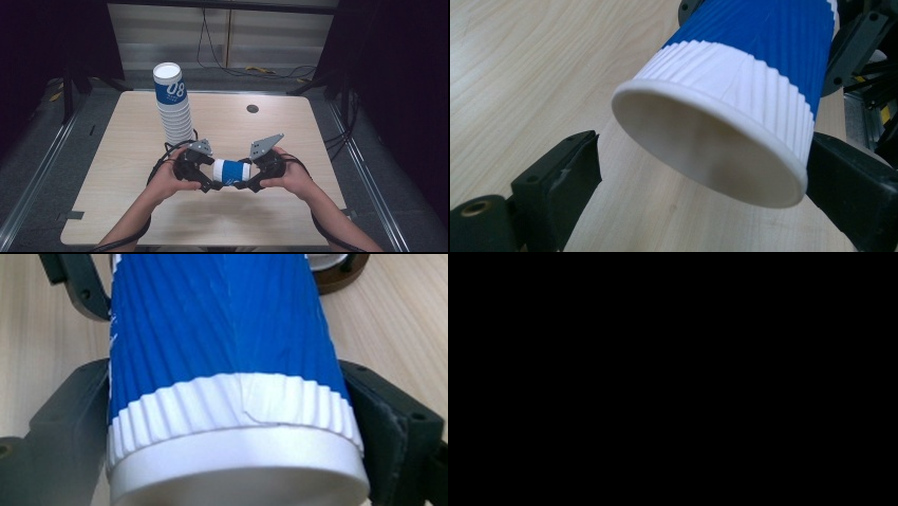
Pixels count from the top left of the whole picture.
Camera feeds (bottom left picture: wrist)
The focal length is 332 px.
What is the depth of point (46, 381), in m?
0.230
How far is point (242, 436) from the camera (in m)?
0.060
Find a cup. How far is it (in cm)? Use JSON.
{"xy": [217, 306], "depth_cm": 7.2}
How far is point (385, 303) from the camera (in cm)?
24.9
